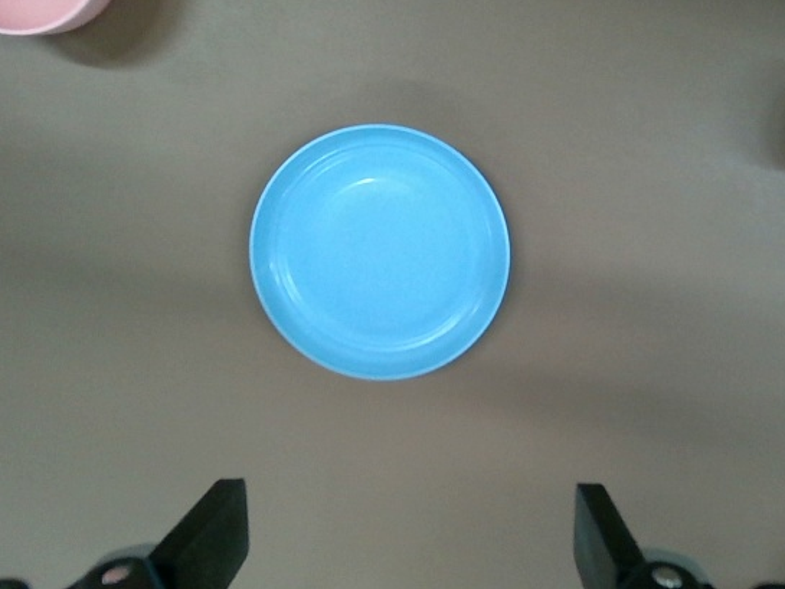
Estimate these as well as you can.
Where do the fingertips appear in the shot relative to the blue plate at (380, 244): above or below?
below
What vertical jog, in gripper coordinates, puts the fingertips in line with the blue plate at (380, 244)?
66 mm up
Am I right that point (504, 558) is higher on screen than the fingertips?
no
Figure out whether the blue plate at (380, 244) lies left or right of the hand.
left
